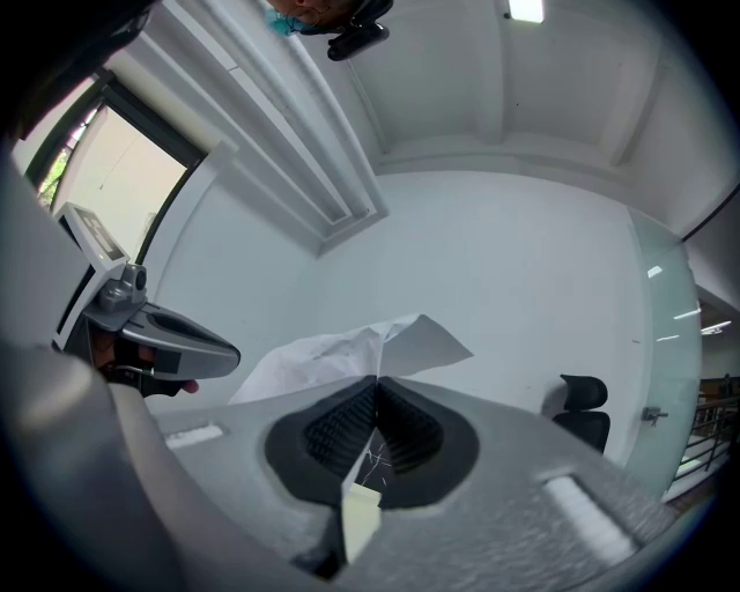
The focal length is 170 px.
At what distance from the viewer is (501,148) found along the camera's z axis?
128.3cm

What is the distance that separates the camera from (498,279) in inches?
34.09

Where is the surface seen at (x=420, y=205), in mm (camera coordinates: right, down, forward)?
(354, -664, 1233)

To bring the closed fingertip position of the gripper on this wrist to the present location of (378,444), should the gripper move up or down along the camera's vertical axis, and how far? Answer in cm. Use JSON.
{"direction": "down", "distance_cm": 57.6}

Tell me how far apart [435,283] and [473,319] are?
296mm

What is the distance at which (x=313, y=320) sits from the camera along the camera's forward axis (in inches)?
49.26

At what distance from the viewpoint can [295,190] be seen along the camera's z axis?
1117 mm

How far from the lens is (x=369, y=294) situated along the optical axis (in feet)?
3.762

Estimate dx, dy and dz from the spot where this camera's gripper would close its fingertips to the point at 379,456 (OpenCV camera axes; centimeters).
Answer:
(3.0, 56.3, 41.1)

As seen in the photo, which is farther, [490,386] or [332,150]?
[332,150]

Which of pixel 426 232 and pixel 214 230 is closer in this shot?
pixel 214 230

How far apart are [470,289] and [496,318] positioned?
0.701 ft

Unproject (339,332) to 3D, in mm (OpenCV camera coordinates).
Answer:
(-229, 267, 1138)

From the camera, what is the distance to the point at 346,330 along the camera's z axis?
1125 mm

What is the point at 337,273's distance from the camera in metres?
1.310

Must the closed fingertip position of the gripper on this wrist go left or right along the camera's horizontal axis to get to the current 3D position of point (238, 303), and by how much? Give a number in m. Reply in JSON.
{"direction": "left", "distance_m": 0.840}

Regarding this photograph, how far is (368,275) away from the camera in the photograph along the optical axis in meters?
1.199

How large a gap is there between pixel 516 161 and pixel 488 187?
2.467 ft

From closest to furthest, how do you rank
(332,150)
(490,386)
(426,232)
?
(490,386)
(332,150)
(426,232)

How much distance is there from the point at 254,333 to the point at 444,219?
153.4cm

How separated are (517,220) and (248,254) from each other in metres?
1.744

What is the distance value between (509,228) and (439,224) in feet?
1.507

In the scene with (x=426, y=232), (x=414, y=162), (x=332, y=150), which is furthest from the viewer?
(x=414, y=162)

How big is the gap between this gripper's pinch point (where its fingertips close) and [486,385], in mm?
939

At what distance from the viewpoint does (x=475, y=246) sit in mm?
974

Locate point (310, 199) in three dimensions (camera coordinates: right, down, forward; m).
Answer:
(-0.500, -0.736, 1.249)
